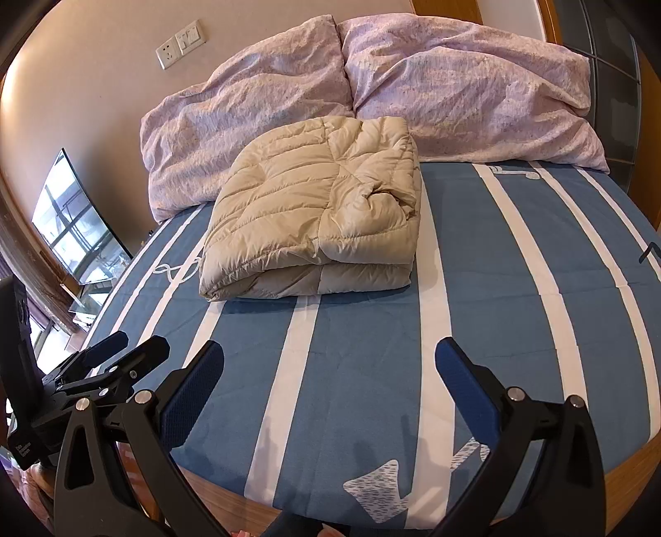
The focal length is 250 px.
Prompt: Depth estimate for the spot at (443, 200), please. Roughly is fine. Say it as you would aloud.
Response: Thirty-four centimetres.

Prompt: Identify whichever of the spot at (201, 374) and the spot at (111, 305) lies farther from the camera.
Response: The spot at (111, 305).

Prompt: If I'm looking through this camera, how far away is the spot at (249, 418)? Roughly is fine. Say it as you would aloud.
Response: Twenty centimetres.

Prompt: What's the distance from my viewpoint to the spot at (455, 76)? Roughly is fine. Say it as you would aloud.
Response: Thirty-one centimetres.

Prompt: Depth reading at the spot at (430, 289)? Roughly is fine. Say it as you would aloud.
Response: Twenty-four centimetres.

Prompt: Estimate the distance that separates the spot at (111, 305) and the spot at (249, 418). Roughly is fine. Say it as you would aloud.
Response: Forty-eight centimetres.

